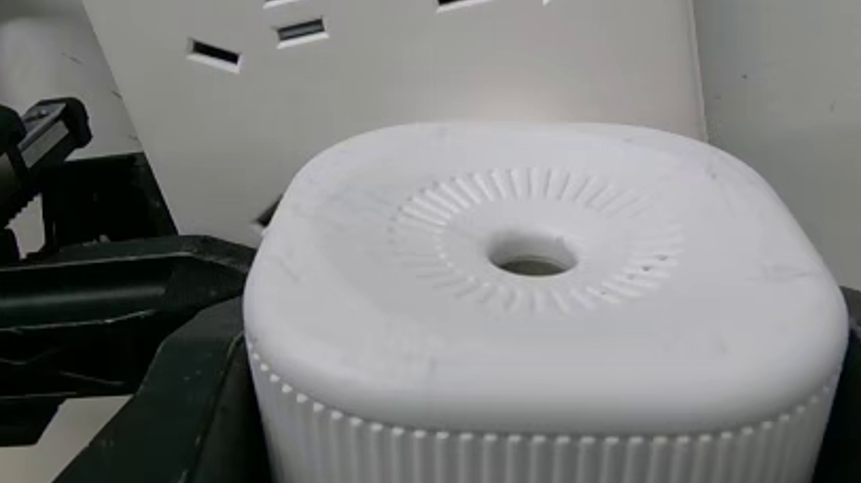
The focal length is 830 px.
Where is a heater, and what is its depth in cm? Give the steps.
Location: (537, 325)
Edges: (264, 424), (826, 424)
Size in pixels = 826 - 264 = 562 px
Real size ≈ 4.9 cm
Distance from the camera = focal length × real size / size in pixels = 830 × 4.9 / 562 = 7.2 cm
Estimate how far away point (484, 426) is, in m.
0.064
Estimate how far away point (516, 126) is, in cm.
10.6
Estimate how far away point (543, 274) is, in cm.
9.4
